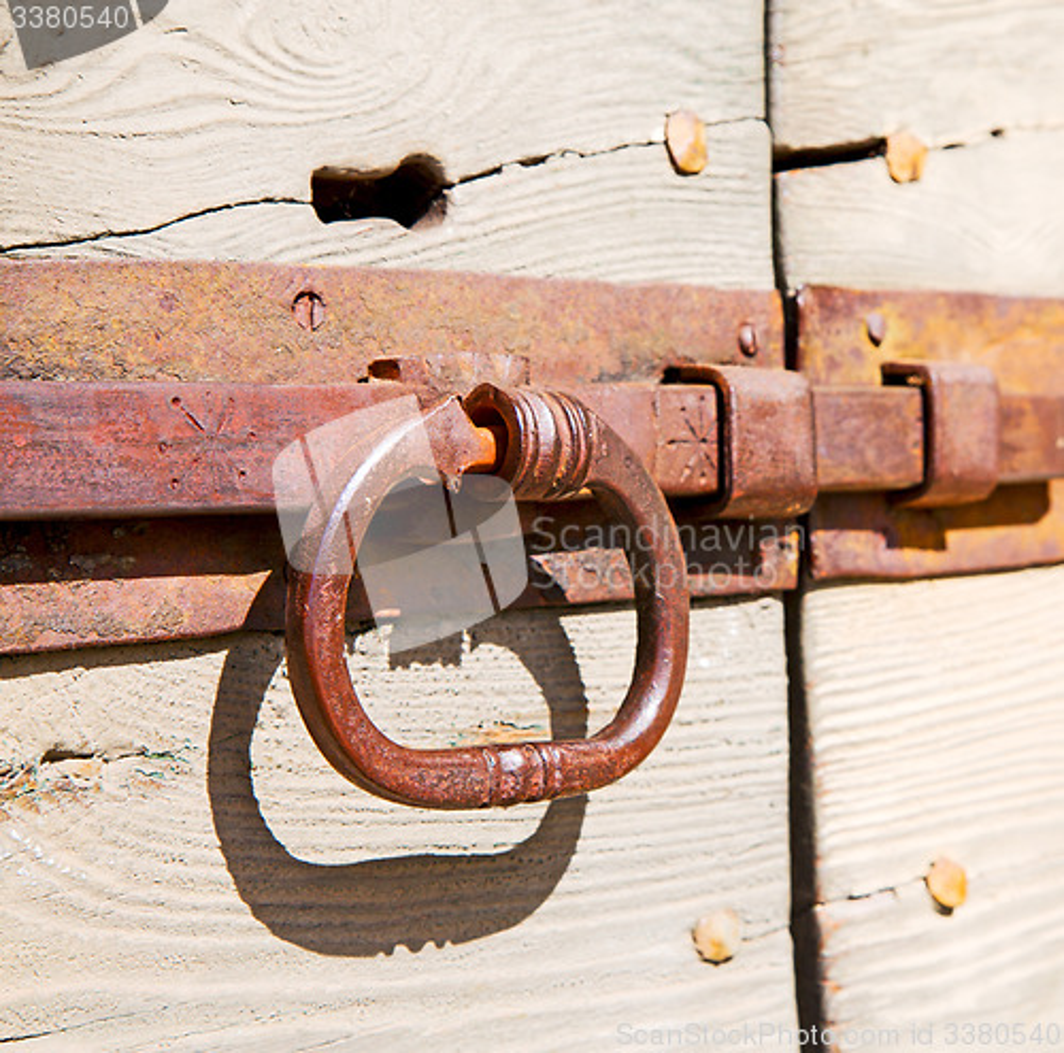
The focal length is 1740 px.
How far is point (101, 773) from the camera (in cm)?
42.0
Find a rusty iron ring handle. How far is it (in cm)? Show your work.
Pixel: (539, 475)
Edges: (373, 790), (611, 432)
Apparent size = √((611 - 373)² + (790 - 432)²) = 430 px
Real size ≈ 10.1 cm
Distance from the camera = focal length · real size / apparent size = 1740 · 10.1 / 430 = 40.9 cm
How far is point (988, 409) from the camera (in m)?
0.502
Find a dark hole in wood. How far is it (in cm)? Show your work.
Pixel: (381, 192)
Edges: (311, 196), (447, 188)
Apparent size = √((447 - 311)² + (196 - 188)²) = 136 px
Real size ≈ 3.7 cm
Distance from the camera = focal length · real size / apparent size = 1740 · 3.7 / 136 = 47.3 cm
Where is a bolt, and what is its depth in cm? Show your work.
Pixel: (686, 141)
Edges: (682, 111), (690, 173)
Apparent size = √((690 - 682)² + (173 - 111)²) = 63 px
Real size ≈ 1.8 cm
Distance from the camera = focal length · real size / apparent size = 1740 · 1.8 / 63 = 49.7 cm
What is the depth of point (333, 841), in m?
0.444
